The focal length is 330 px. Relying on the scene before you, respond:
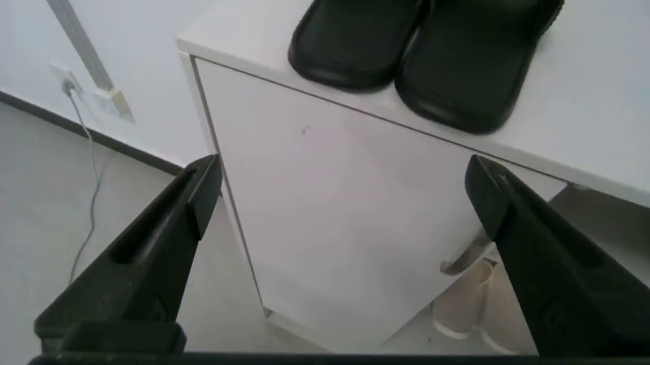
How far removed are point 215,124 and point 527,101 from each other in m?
0.251

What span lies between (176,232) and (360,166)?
7.67 inches

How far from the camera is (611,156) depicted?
0.679 ft

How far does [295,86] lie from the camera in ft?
0.758

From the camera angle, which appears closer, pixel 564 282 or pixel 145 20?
pixel 564 282

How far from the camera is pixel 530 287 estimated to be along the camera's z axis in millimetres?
89

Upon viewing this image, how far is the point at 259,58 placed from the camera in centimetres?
23.0

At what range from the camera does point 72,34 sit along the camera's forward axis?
0.768 meters

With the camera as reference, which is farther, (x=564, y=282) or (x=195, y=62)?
(x=195, y=62)

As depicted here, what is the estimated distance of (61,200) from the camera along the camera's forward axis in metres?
1.067

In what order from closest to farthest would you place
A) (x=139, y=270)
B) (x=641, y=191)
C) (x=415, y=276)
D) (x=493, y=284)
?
(x=139, y=270), (x=641, y=191), (x=415, y=276), (x=493, y=284)

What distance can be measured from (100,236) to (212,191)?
111.5 cm

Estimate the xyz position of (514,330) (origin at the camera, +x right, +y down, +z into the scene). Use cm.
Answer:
(33.6, 26.0, 57.5)

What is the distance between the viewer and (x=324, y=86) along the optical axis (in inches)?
8.85

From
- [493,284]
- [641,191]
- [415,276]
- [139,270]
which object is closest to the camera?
[139,270]

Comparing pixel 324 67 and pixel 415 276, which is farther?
pixel 415 276

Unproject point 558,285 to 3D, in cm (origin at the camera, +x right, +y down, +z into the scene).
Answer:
(5.6, 2.5, 7.8)

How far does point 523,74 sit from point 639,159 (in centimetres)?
8.9

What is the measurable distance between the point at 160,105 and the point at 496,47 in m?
0.845

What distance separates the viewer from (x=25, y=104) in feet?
3.888

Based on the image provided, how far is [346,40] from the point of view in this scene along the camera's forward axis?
0.230 m

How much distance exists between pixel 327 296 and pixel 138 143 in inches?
34.06

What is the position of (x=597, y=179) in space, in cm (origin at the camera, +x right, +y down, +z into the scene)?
(16.8, -0.1, 20.0)
